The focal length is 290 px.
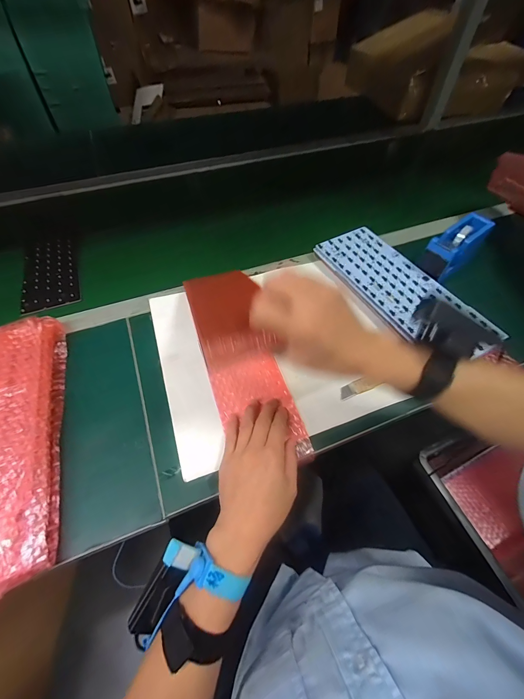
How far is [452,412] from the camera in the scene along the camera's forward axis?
275mm

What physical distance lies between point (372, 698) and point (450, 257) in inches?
20.32

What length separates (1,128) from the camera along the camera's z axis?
1427mm

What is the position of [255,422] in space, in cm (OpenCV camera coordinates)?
(-0.8, 8.7, 34.8)

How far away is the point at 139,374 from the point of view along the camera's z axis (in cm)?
40.9

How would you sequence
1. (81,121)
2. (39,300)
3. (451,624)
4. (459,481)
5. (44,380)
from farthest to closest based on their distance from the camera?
(81,121) → (459,481) → (39,300) → (44,380) → (451,624)

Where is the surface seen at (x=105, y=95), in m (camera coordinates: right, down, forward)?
(-1.020, -1.658, 1.894)

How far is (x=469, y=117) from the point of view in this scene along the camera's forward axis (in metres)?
1.029

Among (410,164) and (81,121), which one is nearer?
(410,164)

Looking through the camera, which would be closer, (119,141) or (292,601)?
(292,601)

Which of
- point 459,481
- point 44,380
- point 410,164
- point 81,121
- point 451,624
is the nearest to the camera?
point 451,624

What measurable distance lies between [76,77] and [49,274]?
2.136 meters

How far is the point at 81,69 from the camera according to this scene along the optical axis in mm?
1762

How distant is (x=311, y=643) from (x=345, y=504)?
422mm

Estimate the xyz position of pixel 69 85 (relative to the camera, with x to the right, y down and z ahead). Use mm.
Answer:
(-1210, -1653, 1820)

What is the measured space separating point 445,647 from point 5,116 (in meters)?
2.331

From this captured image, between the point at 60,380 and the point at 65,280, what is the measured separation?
0.716 ft

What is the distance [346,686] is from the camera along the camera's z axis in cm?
19.7

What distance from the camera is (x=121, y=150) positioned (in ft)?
2.929

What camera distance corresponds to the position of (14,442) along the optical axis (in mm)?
331

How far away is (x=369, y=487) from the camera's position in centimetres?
61.0

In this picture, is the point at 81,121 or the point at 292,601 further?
the point at 81,121

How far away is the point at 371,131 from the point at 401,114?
0.503 feet
